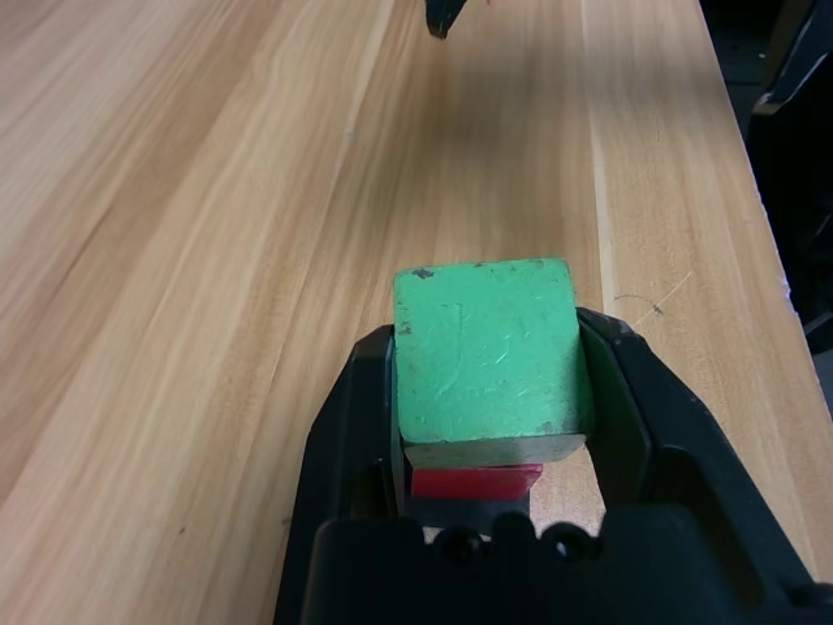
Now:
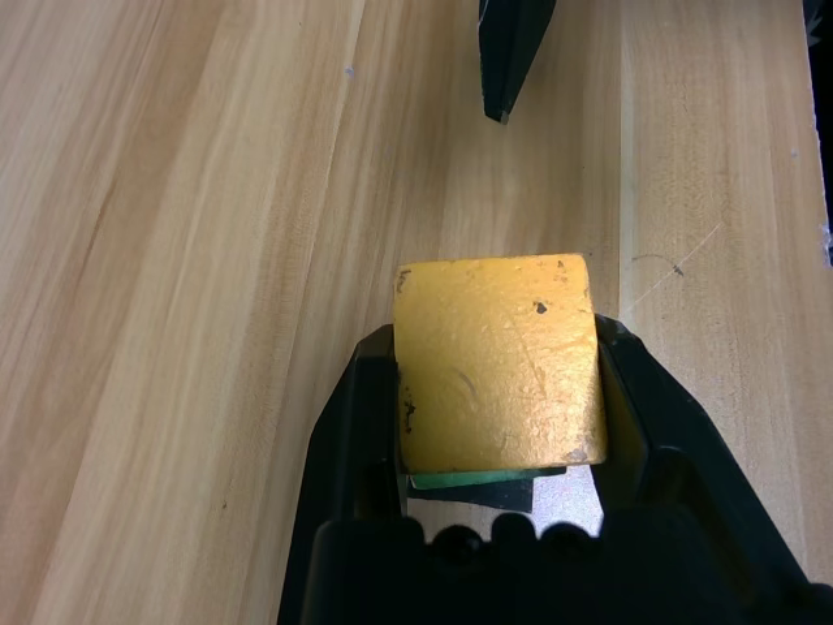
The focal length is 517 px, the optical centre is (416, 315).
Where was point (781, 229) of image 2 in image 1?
[745, 279]
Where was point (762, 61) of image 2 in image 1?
[708, 151]
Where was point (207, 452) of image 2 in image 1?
[170, 470]
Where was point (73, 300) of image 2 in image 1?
[46, 310]
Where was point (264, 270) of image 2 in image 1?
[254, 292]
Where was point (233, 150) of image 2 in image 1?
[235, 188]
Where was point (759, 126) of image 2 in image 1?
[714, 198]
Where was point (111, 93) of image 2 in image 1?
[122, 134]
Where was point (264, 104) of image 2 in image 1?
[269, 154]
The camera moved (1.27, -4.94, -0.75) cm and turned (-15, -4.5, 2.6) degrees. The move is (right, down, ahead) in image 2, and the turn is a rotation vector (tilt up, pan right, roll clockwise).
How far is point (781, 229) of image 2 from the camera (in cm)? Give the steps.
Match in image 1: (745, 279)
Lens distortion: small
With the camera's turn undone = (745, 279) rotated by (15, 4.5, -2.6) degrees = (823, 112)
Shift in y = 112 - 229 = -117 px
Pixels from centre = 112 - 315 = -203 px
Depth = (focal length × move down - pixels from centre × move ahead) / shift = (517 × (-4.94) - (-203) × (-0.75)) / (-117) = (-2553.98 - 152.25) / (-117) = -2706.23 / (-117) = 23.1 cm
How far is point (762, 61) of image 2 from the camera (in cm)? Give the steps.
Match in image 1: (708, 151)
Lens distortion: small
With the camera's turn undone = (708, 151) rotated by (15, 4.5, -2.6) degrees = (798, -48)
Shift in y = -48 - 61 = -109 px
Pixels from centre = -48 - 315 = -363 px
Depth = (focal length × move down - pixels from centre × move ahead) / shift = (517 × (-4.94) - (-363) × (-0.75)) / (-109) = (-2553.98 - 272.25) / (-109) = -2826.23 / (-109) = 25.9 cm
